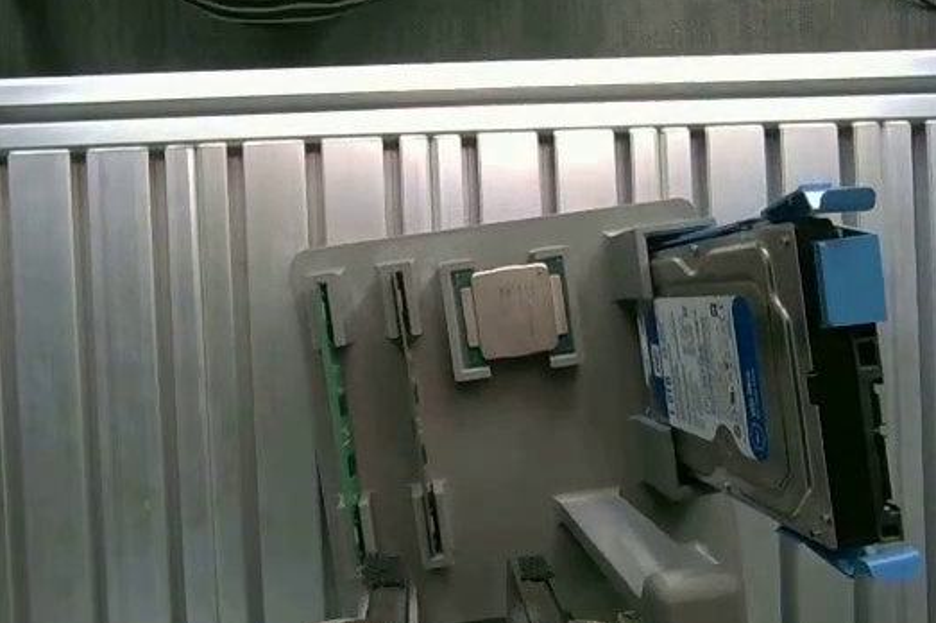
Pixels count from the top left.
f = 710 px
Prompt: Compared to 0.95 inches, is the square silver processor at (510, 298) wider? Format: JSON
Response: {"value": true}

